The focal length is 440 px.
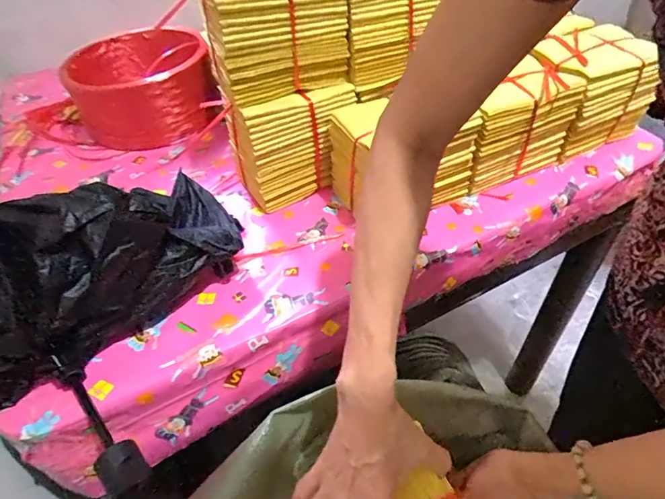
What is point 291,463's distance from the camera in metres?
0.479

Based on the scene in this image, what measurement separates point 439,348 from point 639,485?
84.3 cm

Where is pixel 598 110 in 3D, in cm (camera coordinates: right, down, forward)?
(38.0, -19.8, 62.7)

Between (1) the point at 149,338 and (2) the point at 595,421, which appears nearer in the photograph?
(1) the point at 149,338

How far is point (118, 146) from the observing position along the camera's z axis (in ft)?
2.652

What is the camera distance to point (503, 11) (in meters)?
0.284

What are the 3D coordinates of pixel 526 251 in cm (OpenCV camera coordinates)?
(29.0, 0.3, 65.7)

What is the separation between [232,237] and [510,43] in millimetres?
364

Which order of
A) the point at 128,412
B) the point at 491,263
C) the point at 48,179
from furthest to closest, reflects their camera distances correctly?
the point at 48,179
the point at 491,263
the point at 128,412

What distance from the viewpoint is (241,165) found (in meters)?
0.659

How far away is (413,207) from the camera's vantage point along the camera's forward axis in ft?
1.217

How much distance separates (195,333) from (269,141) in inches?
10.45

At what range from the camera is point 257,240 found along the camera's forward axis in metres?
0.613

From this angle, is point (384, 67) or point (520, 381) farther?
point (520, 381)

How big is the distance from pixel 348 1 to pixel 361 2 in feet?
0.056

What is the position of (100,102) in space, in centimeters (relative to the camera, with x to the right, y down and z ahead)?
(-40.7, -25.8, 77.0)

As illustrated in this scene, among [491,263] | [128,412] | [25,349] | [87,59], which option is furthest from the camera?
[87,59]

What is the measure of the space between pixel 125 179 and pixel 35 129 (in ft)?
1.000

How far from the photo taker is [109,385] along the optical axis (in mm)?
461

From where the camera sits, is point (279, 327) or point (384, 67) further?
point (384, 67)

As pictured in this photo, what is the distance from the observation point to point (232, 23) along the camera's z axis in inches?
20.06

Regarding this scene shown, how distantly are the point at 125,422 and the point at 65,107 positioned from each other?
2.536 feet

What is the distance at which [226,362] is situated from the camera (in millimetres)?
492
